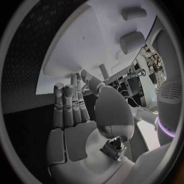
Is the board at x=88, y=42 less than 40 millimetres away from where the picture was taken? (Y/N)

N

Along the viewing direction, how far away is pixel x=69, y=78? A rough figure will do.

about 126 millimetres

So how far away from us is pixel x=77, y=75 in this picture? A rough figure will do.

about 125 millimetres

